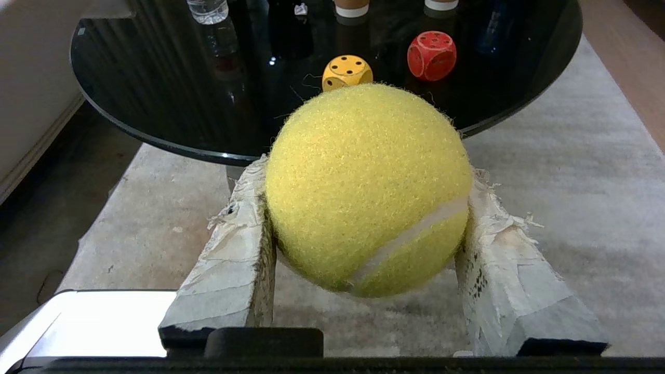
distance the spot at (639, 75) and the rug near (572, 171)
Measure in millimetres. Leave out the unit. 561
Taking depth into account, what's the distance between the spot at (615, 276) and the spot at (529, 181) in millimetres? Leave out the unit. 283
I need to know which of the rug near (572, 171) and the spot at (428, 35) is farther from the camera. rug near (572, 171)
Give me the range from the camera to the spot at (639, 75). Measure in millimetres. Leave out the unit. 1112
